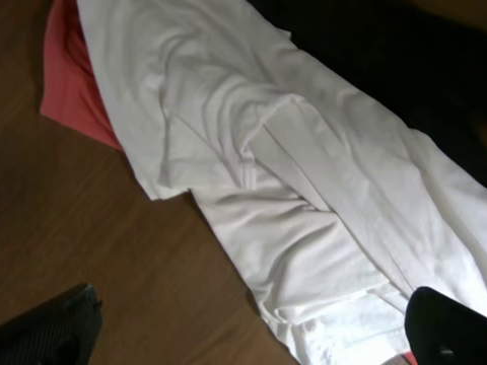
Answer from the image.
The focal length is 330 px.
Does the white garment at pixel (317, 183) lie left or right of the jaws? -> Right, no doubt.
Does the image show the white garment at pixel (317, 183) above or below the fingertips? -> In the image, the white garment at pixel (317, 183) is above the fingertips.
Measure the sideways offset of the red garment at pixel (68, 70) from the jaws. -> Approximately 16cm left.
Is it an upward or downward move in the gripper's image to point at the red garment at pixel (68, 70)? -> Up from the camera's view.
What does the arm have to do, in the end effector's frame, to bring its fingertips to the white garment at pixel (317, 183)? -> Shift 5cm right, 4cm down and 18cm forward.
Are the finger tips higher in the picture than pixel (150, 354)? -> Yes.
